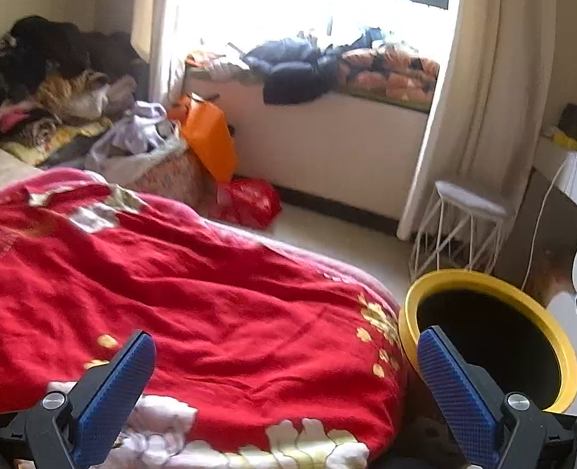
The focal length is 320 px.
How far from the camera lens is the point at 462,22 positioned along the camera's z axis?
34.91 inches

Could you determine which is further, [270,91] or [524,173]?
[270,91]

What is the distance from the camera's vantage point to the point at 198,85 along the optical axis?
1.688m

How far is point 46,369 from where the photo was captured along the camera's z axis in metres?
0.209

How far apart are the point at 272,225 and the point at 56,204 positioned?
114.8 centimetres

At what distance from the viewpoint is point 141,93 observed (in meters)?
1.614

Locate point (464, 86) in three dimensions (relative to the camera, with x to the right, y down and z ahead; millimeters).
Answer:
(689, -585, 1035)

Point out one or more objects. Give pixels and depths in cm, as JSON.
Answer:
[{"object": "red floral quilt", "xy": [136, 280], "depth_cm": 33.5}]

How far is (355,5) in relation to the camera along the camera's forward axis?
69.18 inches

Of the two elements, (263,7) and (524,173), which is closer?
(524,173)

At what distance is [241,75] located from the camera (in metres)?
1.565

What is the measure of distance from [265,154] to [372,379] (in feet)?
5.076

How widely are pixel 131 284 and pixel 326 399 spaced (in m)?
0.243

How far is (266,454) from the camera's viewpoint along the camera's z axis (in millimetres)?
199

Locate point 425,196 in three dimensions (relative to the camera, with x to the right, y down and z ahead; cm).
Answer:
(55.8, -15.9, 122.9)

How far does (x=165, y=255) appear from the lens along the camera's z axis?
15.31 inches

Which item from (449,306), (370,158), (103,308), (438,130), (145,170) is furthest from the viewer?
(370,158)

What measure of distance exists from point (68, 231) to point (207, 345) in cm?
29.1
